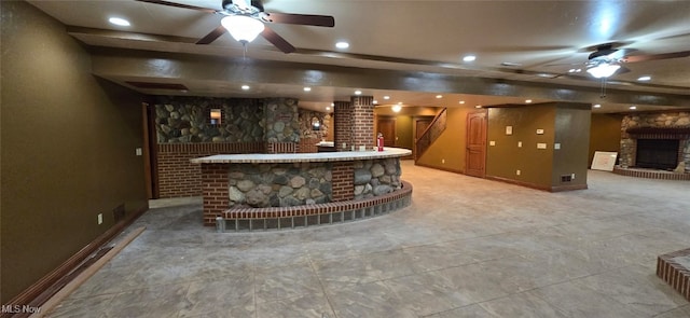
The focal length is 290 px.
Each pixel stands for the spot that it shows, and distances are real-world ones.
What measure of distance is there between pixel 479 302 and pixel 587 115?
6601 millimetres

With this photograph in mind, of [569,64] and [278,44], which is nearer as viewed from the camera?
[278,44]

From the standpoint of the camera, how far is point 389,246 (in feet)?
10.8

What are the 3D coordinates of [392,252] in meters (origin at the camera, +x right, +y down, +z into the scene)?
(0.51, 1.00, 3.11)

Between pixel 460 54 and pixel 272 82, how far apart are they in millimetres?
2587

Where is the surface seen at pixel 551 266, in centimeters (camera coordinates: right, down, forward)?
(199, 104, 280)

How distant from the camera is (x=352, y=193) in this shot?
4449 millimetres

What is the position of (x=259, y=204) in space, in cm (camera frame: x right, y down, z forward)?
(-118, 62, 398)

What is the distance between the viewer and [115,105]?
3.93m

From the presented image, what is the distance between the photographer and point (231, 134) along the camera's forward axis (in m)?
6.09

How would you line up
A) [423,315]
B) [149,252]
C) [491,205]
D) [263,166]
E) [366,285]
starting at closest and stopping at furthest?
[423,315], [366,285], [149,252], [263,166], [491,205]

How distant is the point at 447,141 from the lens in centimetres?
949

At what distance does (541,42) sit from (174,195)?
6.52m

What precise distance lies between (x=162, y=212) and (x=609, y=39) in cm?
641

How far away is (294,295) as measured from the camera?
2293mm

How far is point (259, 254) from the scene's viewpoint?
3.07 meters

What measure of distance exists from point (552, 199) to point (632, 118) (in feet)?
21.9

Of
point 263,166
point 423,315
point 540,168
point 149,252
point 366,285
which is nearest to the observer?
point 423,315

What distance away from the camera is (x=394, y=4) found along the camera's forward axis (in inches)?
95.4

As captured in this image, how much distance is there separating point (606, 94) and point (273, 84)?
23.5 ft

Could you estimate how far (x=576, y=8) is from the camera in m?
2.43

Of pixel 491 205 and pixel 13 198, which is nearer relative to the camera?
pixel 13 198

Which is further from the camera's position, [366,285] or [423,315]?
[366,285]
